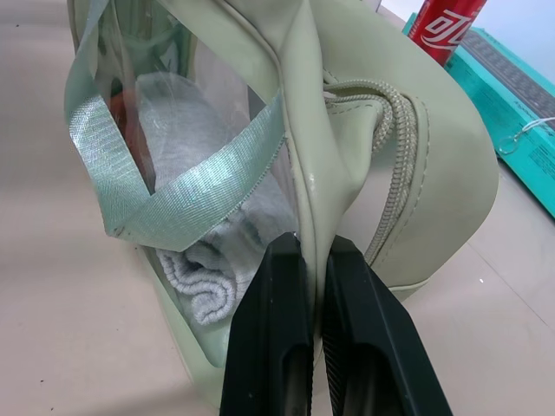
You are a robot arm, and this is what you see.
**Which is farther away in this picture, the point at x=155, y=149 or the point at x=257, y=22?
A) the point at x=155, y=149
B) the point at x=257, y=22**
A) the point at x=155, y=149

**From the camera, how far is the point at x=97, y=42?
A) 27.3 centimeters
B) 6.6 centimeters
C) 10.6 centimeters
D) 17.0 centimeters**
D) 17.0 centimeters

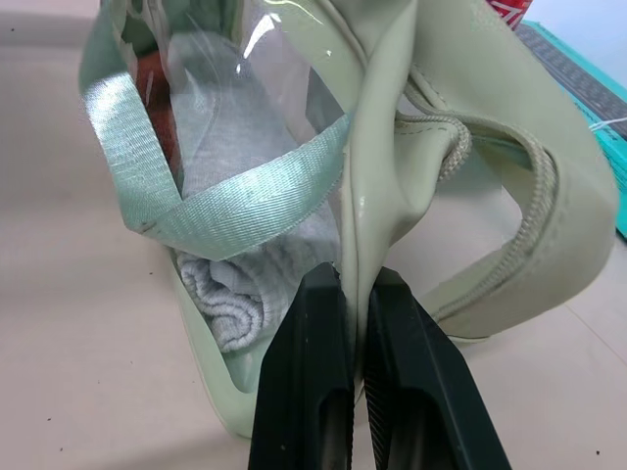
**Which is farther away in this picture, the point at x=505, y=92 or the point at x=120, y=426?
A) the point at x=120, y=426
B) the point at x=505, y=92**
A) the point at x=120, y=426

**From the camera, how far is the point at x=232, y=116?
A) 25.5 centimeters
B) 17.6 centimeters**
B) 17.6 centimeters

